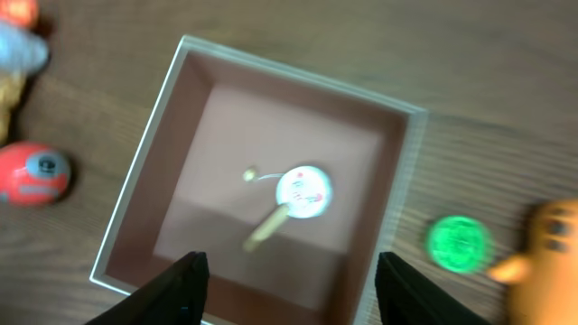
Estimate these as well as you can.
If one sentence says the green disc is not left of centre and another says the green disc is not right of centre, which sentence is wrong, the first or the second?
the second

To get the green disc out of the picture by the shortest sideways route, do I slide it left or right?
right

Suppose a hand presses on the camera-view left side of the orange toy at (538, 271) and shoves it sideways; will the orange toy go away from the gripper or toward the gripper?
away from the gripper

